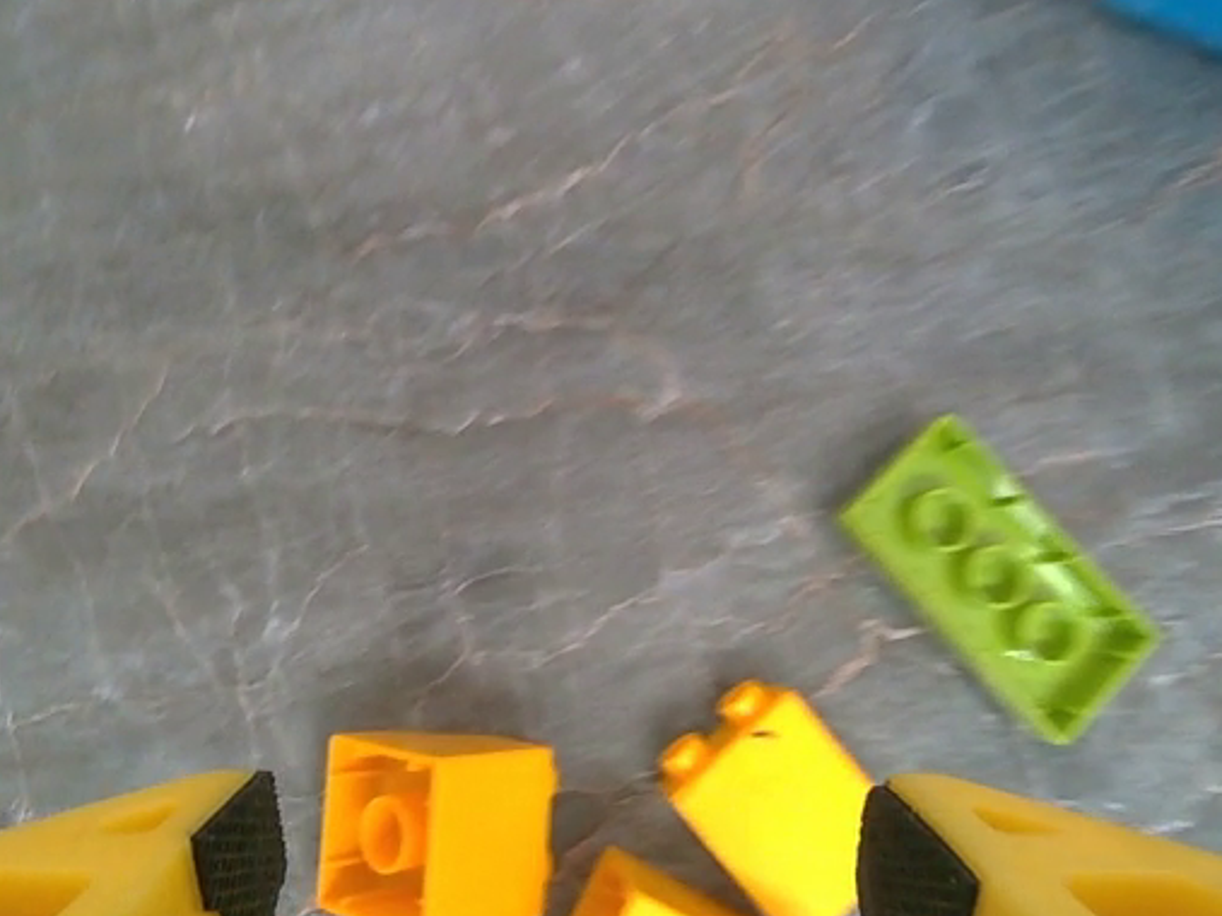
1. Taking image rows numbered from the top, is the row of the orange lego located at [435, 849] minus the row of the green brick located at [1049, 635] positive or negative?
positive
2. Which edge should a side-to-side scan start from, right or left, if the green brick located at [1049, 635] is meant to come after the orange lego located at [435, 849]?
left
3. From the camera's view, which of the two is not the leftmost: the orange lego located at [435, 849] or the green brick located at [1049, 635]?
the green brick
